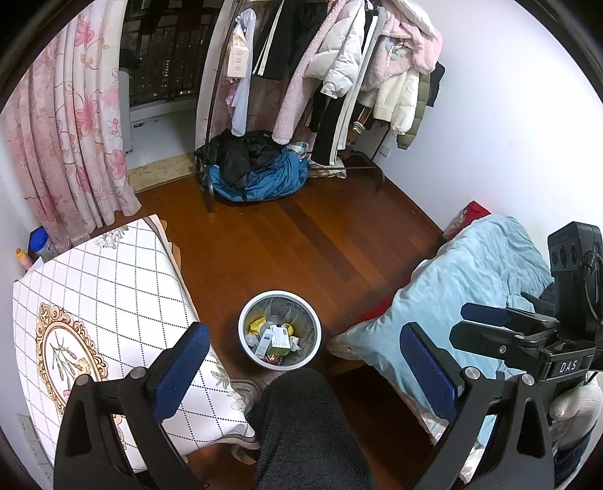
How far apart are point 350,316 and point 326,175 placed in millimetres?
1076

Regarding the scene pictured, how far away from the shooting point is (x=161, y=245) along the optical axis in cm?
49.9

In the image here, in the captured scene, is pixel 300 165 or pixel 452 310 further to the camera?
pixel 300 165

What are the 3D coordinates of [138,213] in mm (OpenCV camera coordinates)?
(-889, -226, 1005)

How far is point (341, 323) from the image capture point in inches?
39.34

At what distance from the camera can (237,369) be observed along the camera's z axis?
29.93 inches

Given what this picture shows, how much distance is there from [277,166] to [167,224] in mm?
652

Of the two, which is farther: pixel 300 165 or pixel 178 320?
pixel 300 165

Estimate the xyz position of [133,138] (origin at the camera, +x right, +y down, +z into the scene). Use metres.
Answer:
(-1.447, -1.000, 1.393)

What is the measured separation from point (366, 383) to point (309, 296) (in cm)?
47.2

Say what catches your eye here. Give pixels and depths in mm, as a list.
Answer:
- wood floor [302,241]: 1222 mm
- knee [302,426]: 319 mm

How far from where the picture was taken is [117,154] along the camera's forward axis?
0.723 meters

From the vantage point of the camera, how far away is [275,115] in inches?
48.35

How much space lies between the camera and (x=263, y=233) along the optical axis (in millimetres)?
1176

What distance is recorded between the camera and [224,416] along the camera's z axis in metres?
0.328

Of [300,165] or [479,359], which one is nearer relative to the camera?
[479,359]

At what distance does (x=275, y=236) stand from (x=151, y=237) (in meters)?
0.736

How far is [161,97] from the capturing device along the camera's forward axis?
1661mm
